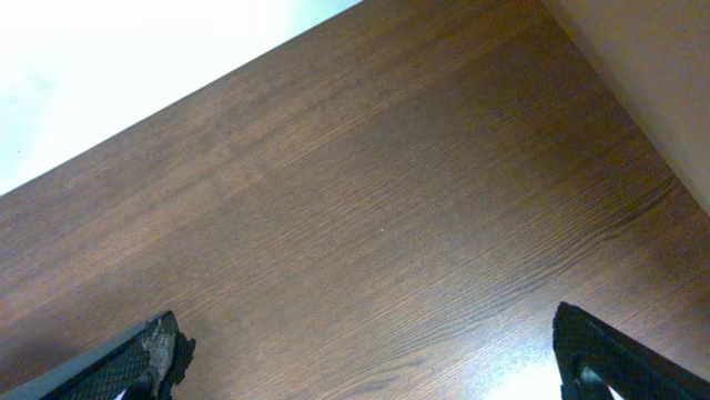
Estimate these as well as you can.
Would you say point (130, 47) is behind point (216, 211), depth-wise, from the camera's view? No
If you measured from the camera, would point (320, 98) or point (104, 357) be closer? Point (104, 357)
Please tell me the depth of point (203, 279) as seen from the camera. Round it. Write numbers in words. Forty-two centimetres
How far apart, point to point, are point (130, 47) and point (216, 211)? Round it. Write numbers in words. Nineteen centimetres
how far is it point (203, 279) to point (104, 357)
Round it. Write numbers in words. Thirty-eight centimetres
